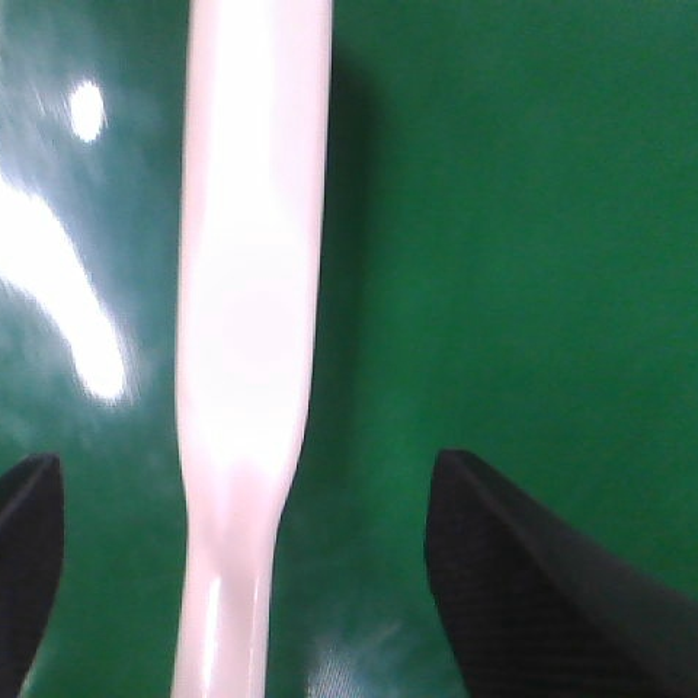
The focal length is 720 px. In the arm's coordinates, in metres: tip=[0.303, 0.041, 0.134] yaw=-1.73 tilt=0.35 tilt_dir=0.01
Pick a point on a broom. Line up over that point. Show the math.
Broom: at (246, 335)
Going straight down, the gripper lands at: (258, 429)
Offset right in the picture: about -0.004 m
Offset up in the picture: about 0.026 m
Picture right, in the arm's axes = (cos(yaw), sin(yaw)) = (cos(-1.73), sin(-1.73)) = (-0.159, -0.987)
Picture up, in the arm's axes = (-sin(yaw), cos(yaw)) = (0.987, -0.159)
Move = offset right * picture right + offset up * picture up = -0.004 * (-0.159, -0.987) + 0.026 * (0.987, -0.159) = (0.026, 0.000) m
New position = tip + move = (0.303, 0.041) + (0.026, 0.000) = (0.329, 0.041) m
Length of the move = sqrt(0.026^2 + 0.000^2) = 0.026 m
Lined up before moving (within 0.02 m)? 0.026 >= 0.02, so no
